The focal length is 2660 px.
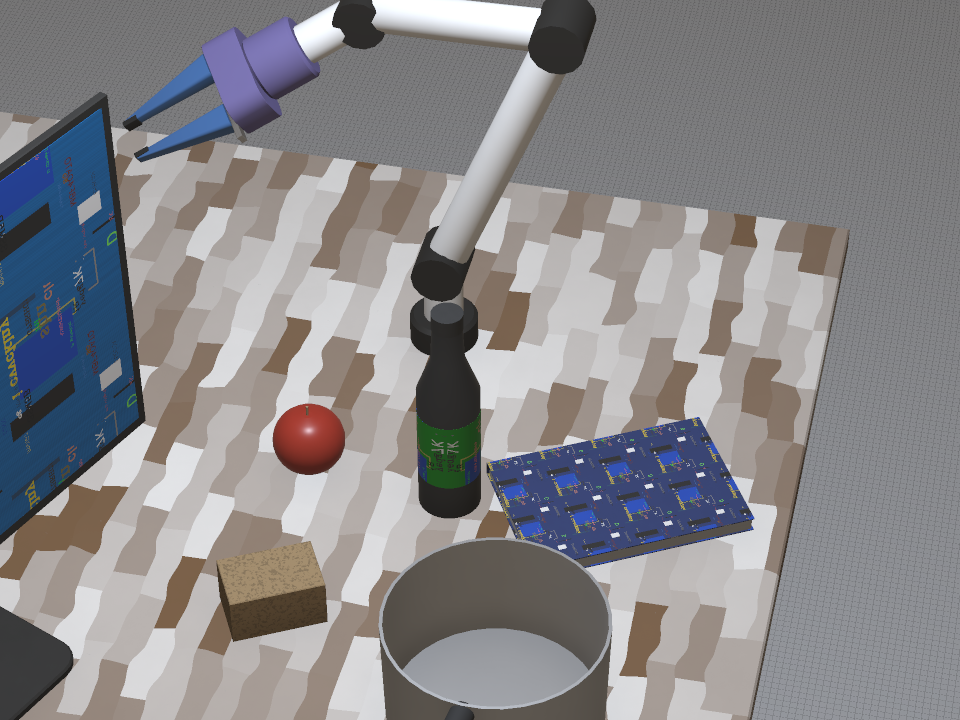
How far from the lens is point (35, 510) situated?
2383mm

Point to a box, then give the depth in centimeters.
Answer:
(272, 591), 239.0 centimeters

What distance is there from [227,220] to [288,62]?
1.086ft

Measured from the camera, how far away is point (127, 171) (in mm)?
2939

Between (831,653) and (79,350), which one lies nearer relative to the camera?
(79,350)

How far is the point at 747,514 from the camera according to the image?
251.0 cm

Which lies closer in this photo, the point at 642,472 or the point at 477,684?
the point at 477,684

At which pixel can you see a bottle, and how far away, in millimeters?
[448,421], 2446 millimeters

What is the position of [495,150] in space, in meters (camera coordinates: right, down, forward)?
(0.015, -0.199, 2.528)

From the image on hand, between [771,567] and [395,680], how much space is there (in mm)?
421

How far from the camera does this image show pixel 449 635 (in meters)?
2.409

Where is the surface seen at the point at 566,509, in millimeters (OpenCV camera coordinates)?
(82, 141, 2516)

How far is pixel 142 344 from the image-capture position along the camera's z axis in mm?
2720

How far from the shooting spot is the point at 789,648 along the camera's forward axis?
339.3 cm

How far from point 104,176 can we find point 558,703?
590 mm

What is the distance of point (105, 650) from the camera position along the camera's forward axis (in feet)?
7.888

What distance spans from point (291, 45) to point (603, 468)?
0.509 metres

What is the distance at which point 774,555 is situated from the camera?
98.06 inches

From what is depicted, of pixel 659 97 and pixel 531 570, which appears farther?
pixel 659 97
